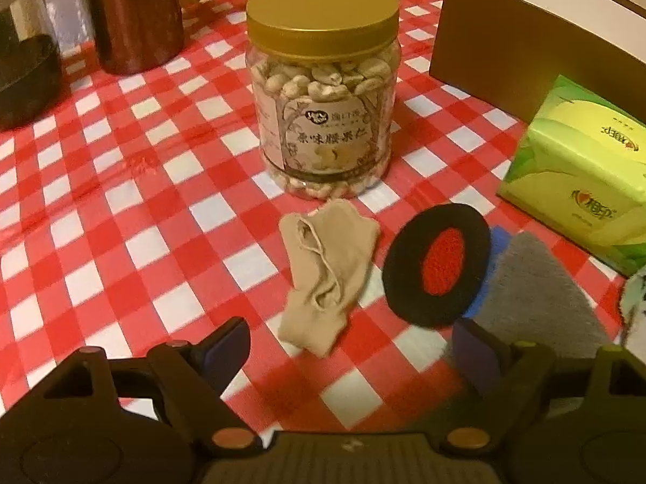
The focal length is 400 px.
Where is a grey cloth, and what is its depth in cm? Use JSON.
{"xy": [533, 302], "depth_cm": 18.4}
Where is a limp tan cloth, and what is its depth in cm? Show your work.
Location: (330, 243)
Edges: (297, 346), (337, 199)
Apparent size = sqrt((337 - 297)^2 + (346 - 199)^2) = 152 px
True size ≈ 9.4 cm
Depth = focal length * true size / apparent size = 400 * 9.4 / 152 = 24.7 cm
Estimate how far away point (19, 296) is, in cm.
21.4
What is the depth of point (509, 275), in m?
0.205
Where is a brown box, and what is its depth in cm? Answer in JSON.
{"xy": [521, 23], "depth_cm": 29.3}
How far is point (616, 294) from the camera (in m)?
0.254
